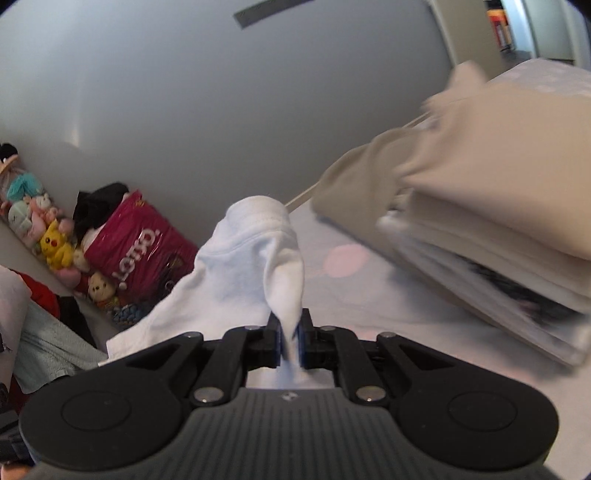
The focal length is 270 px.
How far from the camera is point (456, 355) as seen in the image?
10.22 inches

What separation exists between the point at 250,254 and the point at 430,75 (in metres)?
1.756

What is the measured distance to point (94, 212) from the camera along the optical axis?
36.12 inches

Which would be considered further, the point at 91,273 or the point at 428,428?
the point at 91,273

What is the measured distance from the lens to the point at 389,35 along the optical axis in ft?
3.545

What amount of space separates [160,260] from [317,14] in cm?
132.6

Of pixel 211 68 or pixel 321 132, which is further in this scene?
pixel 321 132

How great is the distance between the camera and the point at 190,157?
111.7cm

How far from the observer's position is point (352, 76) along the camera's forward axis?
1.163 m

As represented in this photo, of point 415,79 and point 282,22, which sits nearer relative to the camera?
point 282,22

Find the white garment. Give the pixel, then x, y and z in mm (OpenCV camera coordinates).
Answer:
(243,273), at (-29, 14, 164)

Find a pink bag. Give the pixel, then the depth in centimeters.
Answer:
(136, 247), 98.4 centimeters

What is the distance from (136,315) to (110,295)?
0.543ft

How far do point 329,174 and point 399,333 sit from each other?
1.048 feet

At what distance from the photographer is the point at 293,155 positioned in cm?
129.3

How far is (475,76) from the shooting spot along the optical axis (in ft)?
0.759

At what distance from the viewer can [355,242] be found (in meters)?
0.461

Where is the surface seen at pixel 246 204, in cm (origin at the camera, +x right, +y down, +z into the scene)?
(-3.1, -3.0, 18.1)

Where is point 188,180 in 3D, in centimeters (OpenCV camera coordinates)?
(-47.3, -31.5, 116.3)
